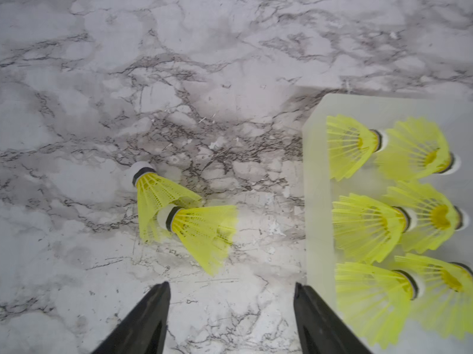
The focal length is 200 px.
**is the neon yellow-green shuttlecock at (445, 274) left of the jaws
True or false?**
False.

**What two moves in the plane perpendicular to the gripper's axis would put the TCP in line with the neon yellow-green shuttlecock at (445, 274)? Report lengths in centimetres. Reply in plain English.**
The alignment correction needed for the neon yellow-green shuttlecock at (445, 274) in the gripper's frame is 21.3 centimetres to the right and 7.9 centimetres down.

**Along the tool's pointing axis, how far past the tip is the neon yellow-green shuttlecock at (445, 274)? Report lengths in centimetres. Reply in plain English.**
The gripper's remaining advance to be level with the neon yellow-green shuttlecock at (445, 274) is 7.4 centimetres.

